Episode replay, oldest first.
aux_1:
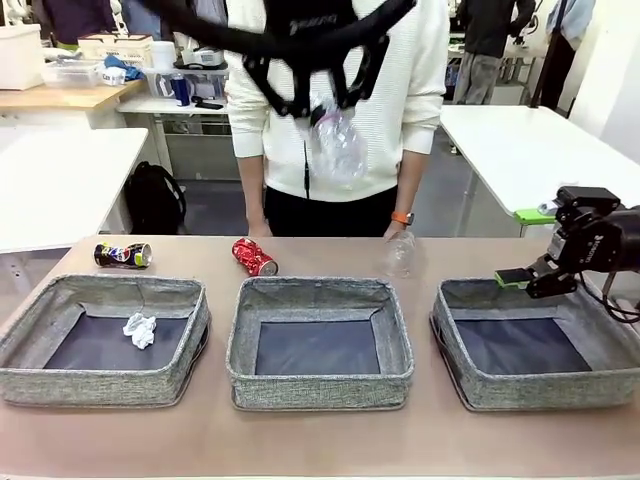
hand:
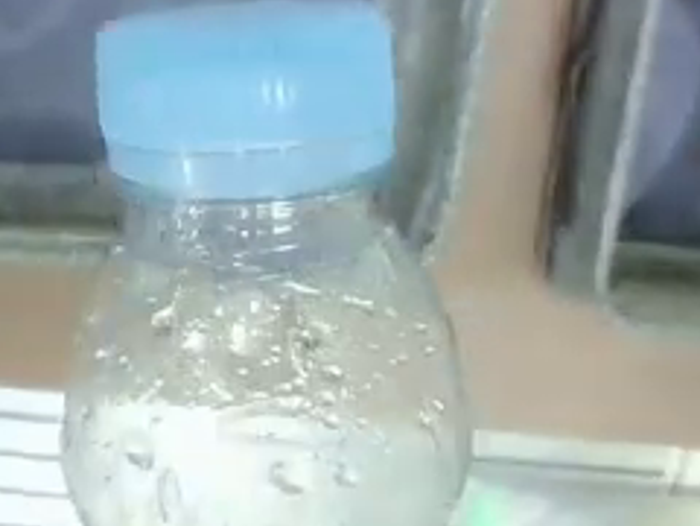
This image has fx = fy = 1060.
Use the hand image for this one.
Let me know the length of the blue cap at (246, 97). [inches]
close to 1.2 inches
